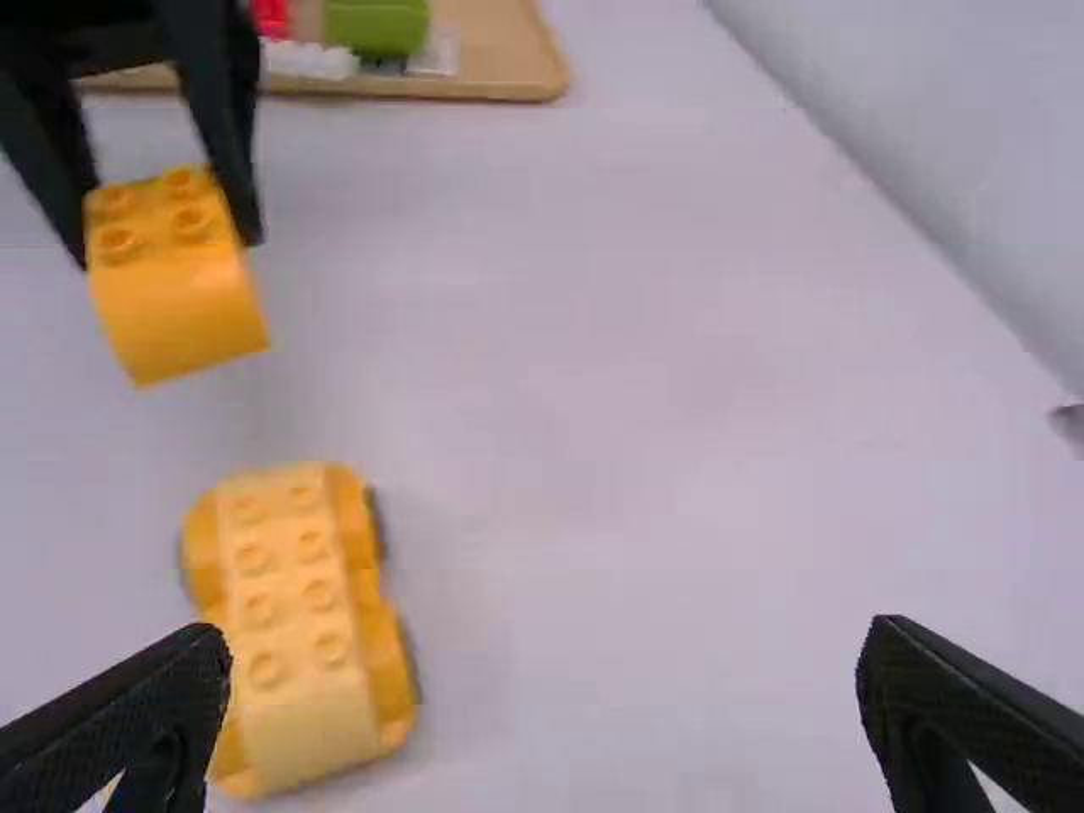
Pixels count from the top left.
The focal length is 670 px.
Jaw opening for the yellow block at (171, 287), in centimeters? 3.3
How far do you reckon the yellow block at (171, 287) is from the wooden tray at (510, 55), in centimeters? 41.0
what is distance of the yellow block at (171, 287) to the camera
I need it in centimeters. 14.7
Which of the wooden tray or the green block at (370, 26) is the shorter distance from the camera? green block
